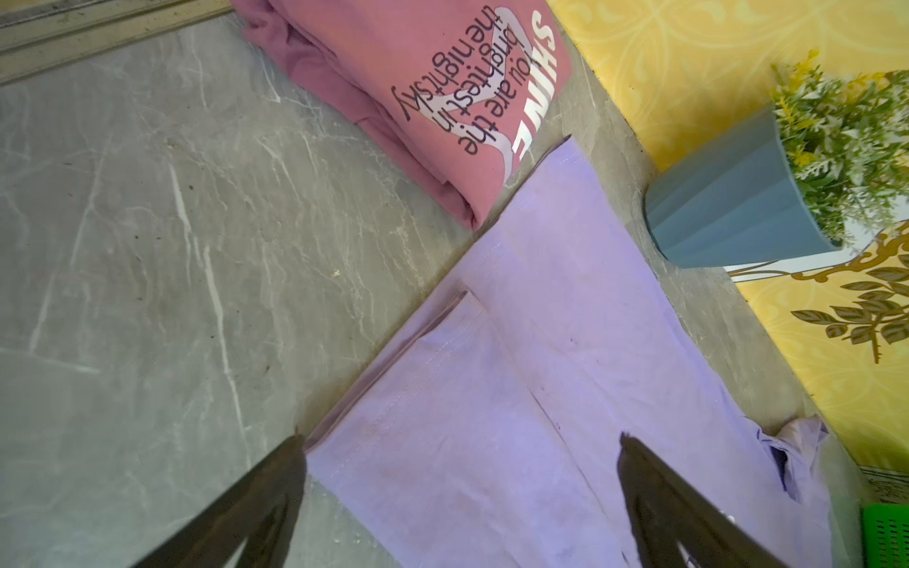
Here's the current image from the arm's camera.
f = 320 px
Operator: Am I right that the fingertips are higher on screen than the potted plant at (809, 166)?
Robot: No
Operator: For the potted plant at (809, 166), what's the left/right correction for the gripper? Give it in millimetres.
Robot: Right by 277 mm
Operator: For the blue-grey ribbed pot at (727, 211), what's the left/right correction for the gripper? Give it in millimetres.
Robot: Right by 243 mm
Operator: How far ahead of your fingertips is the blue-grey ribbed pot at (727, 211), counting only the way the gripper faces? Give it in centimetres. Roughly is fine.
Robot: 22 cm
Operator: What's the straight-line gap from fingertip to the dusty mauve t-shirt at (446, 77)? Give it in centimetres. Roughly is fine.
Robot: 22 cm
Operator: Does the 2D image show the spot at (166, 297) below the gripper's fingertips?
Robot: No
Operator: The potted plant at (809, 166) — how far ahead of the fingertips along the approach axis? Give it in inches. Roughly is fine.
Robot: 8 in
